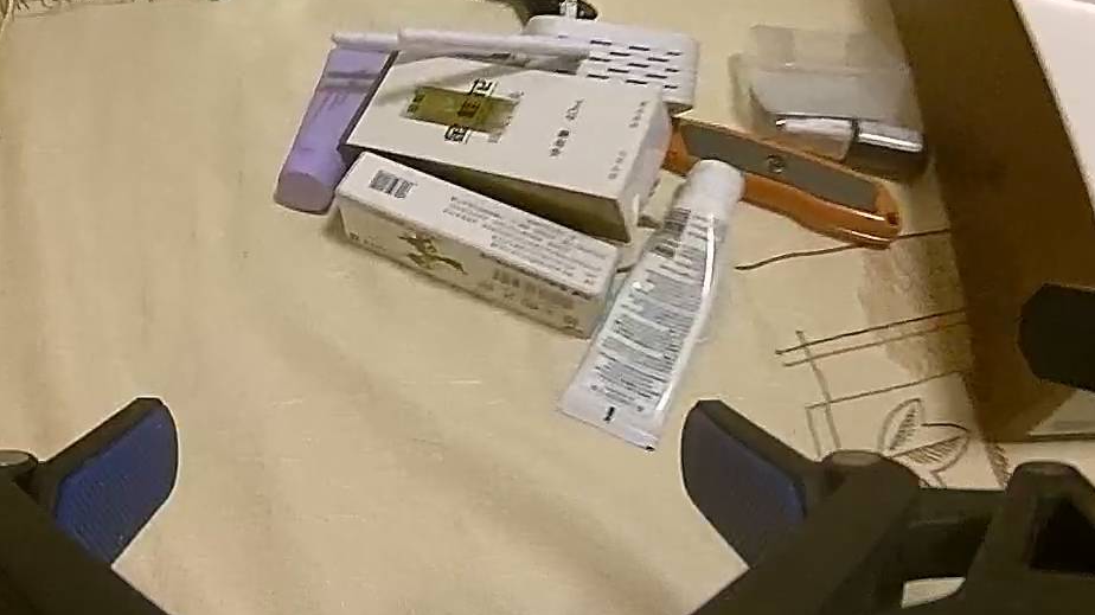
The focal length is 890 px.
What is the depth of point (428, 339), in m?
0.391
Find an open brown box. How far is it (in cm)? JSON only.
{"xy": [964, 106], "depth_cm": 39.8}
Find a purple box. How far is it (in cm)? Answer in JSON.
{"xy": [325, 130], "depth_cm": 43.1}
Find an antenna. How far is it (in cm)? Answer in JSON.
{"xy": [506, 46], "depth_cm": 40.1}
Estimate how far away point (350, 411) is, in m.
0.371
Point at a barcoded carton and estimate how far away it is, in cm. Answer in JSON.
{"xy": [479, 256], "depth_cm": 37.9}
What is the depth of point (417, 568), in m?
0.330
